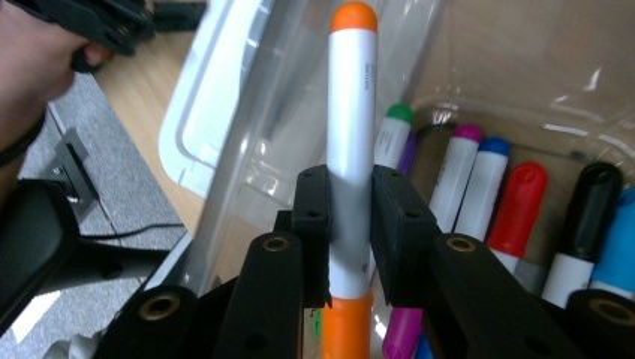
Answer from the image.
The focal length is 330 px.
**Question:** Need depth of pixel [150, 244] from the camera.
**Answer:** From where the picture was taken, pixel [150, 244] is about 1.070 meters away.

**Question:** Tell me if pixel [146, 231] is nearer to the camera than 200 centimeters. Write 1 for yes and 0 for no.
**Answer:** 1

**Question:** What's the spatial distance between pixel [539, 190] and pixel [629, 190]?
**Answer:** The 3D distance between pixel [539, 190] and pixel [629, 190] comes to 0.035 meters.

